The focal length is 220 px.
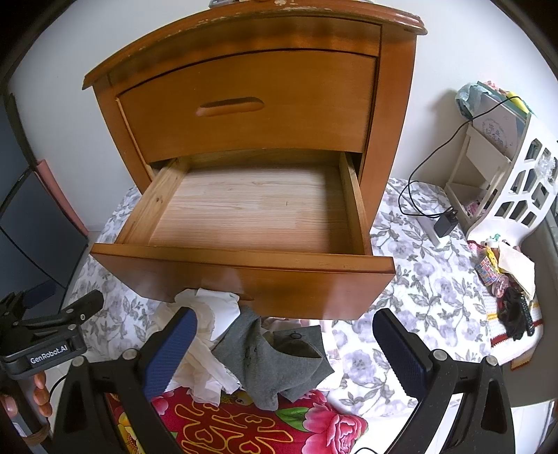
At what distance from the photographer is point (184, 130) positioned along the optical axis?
0.27 m

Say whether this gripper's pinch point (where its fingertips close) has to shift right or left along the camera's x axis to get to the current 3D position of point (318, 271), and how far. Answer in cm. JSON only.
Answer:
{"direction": "right", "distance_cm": 3.1}

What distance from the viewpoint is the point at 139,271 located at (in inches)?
9.11

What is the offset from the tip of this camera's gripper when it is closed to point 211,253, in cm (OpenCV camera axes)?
(-6.7, -3.0, 6.8)

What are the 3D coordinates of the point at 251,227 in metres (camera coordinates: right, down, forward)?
(-0.047, -0.030, 0.341)

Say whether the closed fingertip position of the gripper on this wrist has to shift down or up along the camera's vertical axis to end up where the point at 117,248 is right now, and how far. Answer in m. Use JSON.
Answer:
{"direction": "up", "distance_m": 0.033}

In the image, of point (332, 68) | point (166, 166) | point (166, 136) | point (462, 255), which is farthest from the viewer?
point (462, 255)

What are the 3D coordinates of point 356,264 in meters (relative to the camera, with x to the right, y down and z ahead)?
(0.066, 0.016, 0.181)

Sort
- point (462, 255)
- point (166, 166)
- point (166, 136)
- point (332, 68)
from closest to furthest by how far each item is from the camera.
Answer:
point (332, 68) < point (166, 136) < point (166, 166) < point (462, 255)

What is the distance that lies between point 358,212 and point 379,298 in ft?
0.85

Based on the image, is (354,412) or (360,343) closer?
(354,412)

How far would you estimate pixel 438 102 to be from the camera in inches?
16.50

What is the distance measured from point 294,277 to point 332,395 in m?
0.29

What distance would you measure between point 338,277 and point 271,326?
23.6 centimetres

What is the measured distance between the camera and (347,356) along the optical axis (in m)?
0.37

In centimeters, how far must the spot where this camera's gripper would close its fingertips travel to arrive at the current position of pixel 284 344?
21.7

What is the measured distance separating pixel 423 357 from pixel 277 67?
296 mm

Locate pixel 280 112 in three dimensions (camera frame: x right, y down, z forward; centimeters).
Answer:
(-0.1, -17.6, 24.7)

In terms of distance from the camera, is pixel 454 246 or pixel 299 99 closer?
pixel 299 99

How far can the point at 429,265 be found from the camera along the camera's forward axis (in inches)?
18.21

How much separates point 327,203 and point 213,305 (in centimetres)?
24.4

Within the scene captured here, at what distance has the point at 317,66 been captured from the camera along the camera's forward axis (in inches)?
7.39

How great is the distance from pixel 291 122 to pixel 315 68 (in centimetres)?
8.4

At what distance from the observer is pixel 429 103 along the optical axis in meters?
0.43

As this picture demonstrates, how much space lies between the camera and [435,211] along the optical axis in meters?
0.56

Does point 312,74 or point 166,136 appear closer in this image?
point 312,74

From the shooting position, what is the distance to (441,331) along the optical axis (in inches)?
14.40
